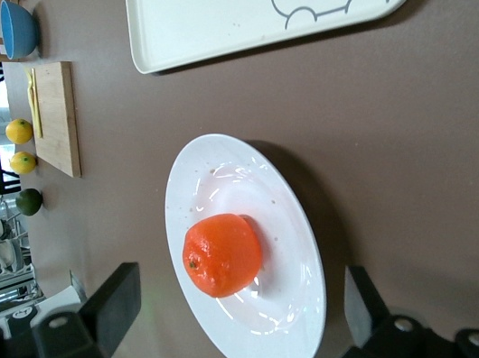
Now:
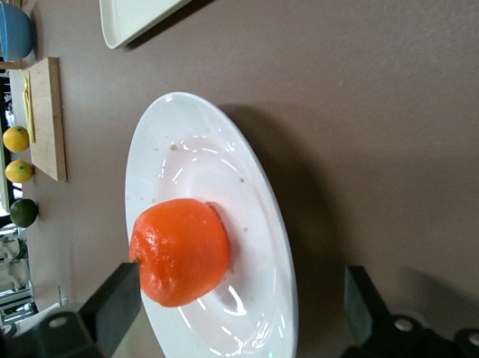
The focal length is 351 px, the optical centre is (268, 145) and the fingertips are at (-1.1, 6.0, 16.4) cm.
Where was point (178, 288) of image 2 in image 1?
[226, 283]
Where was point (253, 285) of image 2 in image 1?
[282, 280]
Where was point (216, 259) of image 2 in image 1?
[253, 261]
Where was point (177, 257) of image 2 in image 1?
[226, 261]
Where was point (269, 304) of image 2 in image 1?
[298, 295]
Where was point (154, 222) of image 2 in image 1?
[207, 234]
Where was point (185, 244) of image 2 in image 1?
[232, 251]
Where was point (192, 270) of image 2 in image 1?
[236, 270]
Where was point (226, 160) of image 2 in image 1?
[260, 185]
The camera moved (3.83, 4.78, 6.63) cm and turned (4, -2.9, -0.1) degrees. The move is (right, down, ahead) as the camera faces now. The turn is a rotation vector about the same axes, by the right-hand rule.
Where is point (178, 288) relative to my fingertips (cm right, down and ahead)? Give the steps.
In image 1: (226, 283)
Lens distortion: small
Corrected for the turn = (226, 283) rotated by (-4, 2.9, 0.1) degrees = (243, 311)
Disparity in x = 243 - 178 = 65 px
Pixels from centre = 243 - 268 = -25 px
Depth = (focal length · move right - pixels from centre · move ahead) / disparity = (351 · 3.83 - (-25) · 6.63) / 65 = (1344.33 - (-165.75)) / 65 = 1510.08 / 65 = 23.2 cm
Right of the camera = (x - centre x) · depth / focal length = (178 - 268) · 23.2 / 351 = -5.9 cm
Down from the camera = (y - centre y) · depth / focal length = (288 - 145) · 23.2 / 351 = 9.5 cm
Offset = (right, down, depth) - fingertips = (-5.9, 9.5, 23.2) - (-1.1, 6.0, 16.4) = (-4.8, 3.5, 6.8) cm
Between the fingers? no
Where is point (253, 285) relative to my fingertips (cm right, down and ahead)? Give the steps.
In image 1: (282, 280)
Lens distortion: small
Corrected for the turn = (282, 280) rotated by (-4, 2.9, 0.1) degrees = (300, 310)
Disparity in x = 300 - 253 = 47 px
Pixels from centre = 300 - 268 = 32 px
Depth = (focal length · move right - pixels from centre · move ahead) / disparity = (351 · 3.83 - 32 · 6.63) / 47 = (1344.33 - 212.16) / 47 = 1132.17 / 47 = 24.1 cm
Right of the camera = (x - centre x) · depth / focal length = (253 - 268) · 24.1 / 351 = -1.0 cm
Down from the camera = (y - centre y) · depth / focal length = (285 - 145) · 24.1 / 351 = 9.6 cm
Offset = (right, down, depth) - fingertips = (-1.0, 9.6, 24.1) - (-1.1, 6.0, 16.4) = (0.1, 3.6, 7.7) cm
Between the fingers? no
